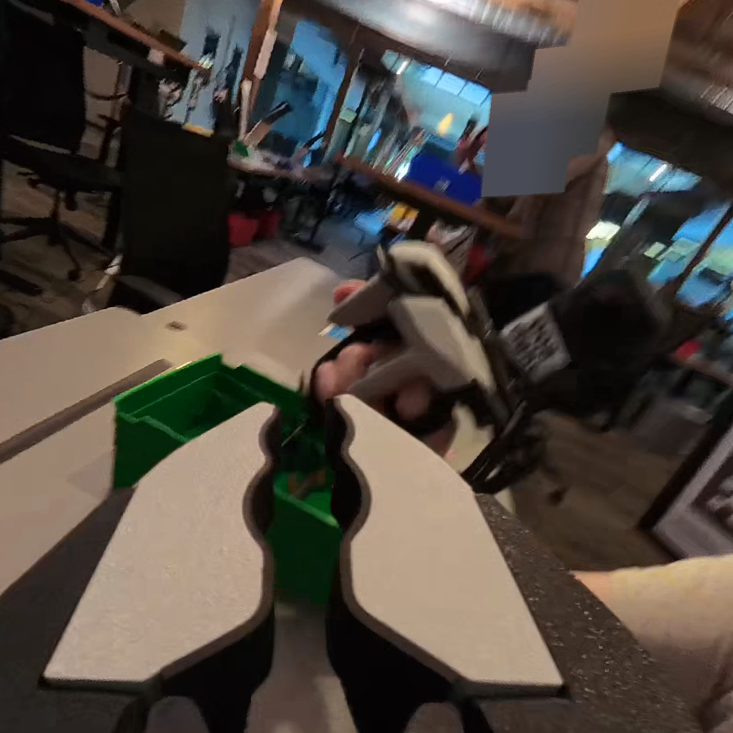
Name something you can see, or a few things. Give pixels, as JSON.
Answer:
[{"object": "holder", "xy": [191, 423]}]

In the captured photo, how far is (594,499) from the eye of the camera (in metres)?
2.90

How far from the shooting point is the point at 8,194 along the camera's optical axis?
3489 millimetres

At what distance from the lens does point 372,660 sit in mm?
65

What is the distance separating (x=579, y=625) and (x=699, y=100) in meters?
6.19

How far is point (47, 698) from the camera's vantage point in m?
0.05

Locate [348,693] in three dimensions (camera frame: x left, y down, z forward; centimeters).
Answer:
(1.4, 26.7, 37.2)

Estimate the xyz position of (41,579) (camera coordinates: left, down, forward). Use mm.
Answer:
(49, 32, 66)

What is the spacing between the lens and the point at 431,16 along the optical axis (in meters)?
5.64

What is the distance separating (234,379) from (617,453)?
3.90 meters

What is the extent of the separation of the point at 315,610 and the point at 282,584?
0.132 feet

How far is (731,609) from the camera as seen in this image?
15.68 inches

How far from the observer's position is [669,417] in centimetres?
430.9

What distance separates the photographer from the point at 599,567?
224.1 cm
